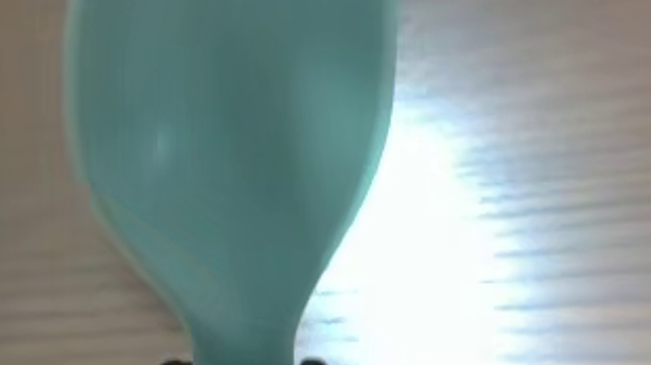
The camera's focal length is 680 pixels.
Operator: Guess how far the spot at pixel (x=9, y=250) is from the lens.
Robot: 15.6 cm.
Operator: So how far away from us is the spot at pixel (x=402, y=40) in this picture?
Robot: 13.8 cm.
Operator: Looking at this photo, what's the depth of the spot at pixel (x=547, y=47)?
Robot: 14.1 cm.
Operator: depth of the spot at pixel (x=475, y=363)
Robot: 18.2 cm.
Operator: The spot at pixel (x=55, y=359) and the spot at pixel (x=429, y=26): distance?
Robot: 12.5 cm.
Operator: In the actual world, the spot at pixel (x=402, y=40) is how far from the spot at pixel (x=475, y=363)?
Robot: 8.9 cm.
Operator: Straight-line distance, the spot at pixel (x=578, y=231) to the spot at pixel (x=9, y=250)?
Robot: 13.3 cm.
